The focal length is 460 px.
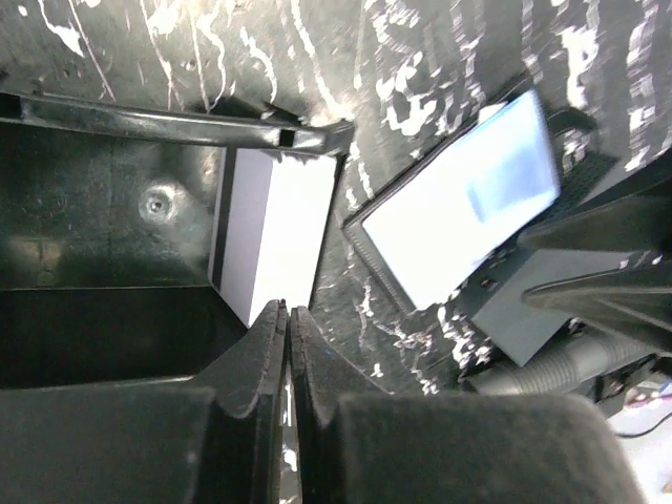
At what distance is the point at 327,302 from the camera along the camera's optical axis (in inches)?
12.37

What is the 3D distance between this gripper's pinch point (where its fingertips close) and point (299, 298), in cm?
7.7

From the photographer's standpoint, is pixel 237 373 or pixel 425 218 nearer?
pixel 237 373

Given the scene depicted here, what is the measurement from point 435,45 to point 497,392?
28.7cm

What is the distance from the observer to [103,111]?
13.4 centimetres

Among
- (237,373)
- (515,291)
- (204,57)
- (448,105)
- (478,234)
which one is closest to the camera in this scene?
(237,373)

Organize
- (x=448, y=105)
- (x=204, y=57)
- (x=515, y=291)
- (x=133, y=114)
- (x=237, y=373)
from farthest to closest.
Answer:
1. (x=515, y=291)
2. (x=448, y=105)
3. (x=204, y=57)
4. (x=133, y=114)
5. (x=237, y=373)

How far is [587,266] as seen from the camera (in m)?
0.387

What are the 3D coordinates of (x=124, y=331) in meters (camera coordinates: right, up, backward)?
(-0.102, -0.038, -0.209)

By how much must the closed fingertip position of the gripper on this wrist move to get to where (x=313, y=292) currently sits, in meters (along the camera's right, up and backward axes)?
(0.004, -0.001, -0.082)

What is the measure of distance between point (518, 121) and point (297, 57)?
15.5cm

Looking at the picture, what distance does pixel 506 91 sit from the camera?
30.2 centimetres

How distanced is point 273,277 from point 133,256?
8.4 centimetres

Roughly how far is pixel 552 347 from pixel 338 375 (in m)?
0.400

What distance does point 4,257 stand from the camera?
0.683 ft

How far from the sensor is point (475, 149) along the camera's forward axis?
301 millimetres

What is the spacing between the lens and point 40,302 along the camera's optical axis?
0.700ft

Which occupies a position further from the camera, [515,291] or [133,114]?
[515,291]

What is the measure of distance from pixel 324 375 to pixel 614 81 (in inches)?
14.16

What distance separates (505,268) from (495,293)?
22 millimetres

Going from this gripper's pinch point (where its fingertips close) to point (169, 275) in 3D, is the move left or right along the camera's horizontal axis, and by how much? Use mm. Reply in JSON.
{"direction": "left", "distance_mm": 79}

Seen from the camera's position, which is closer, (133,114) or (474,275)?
(133,114)

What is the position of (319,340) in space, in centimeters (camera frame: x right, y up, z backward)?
(-0.4, -2.1, -10.5)

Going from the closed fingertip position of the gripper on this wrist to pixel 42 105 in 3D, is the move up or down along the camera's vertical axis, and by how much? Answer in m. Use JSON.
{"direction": "up", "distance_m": 0.062}

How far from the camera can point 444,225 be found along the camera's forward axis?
0.316 metres

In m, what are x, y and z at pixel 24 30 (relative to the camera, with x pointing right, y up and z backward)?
(-0.130, 0.092, -0.177)

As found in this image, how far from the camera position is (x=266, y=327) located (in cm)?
11.4
